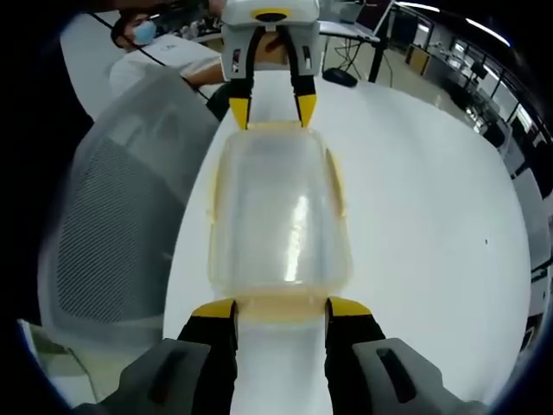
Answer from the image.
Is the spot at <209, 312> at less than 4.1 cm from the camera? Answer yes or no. no
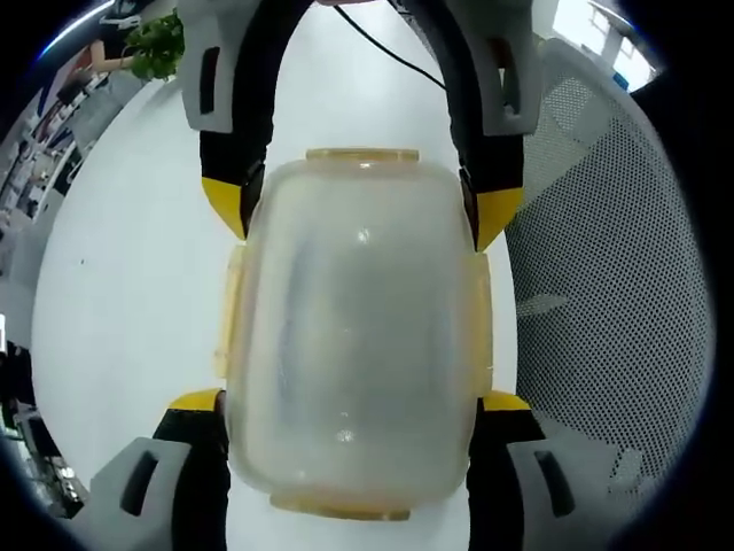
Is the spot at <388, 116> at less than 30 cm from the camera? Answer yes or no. yes
